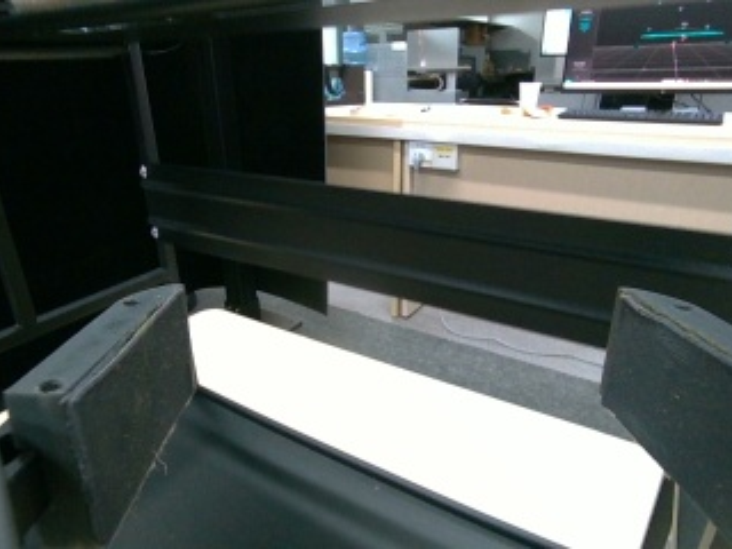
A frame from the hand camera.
Operator: For this image, is pixel 170,83 less than 0.8 m away from the camera?
Robot: No.
Operator: Identify whichever of pixel 488,76 and pixel 245,147 lies farther from the camera.
Robot: Pixel 488,76.
Operator: What's the distance from my viewpoint to pixel 476,438? (in metres)
Robot: 0.39 m.
Operator: Which one is closer up, pixel 207,522 or pixel 207,339?
Robot: Pixel 207,522.
Operator: Taking depth into account, what's the distance between pixel 207,339 and pixel 476,438? (in metres)
Robot: 0.31 m.
Operator: How far away does pixel 536,401 sit from the point where this was shot? (in metres)
Robot: 1.32 m.
